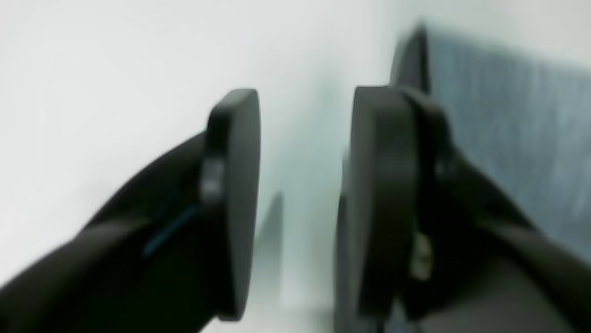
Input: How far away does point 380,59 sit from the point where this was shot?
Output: I'd say 20.5 centimetres.
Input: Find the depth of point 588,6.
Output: Maybe 21.9 centimetres.
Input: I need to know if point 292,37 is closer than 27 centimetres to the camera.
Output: Yes
